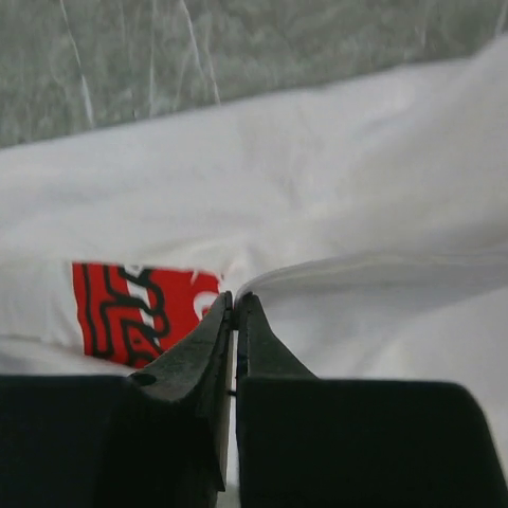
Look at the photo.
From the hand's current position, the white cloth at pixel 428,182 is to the right.
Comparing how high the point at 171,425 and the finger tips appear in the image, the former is lower.
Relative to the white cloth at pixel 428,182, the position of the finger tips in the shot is lower.
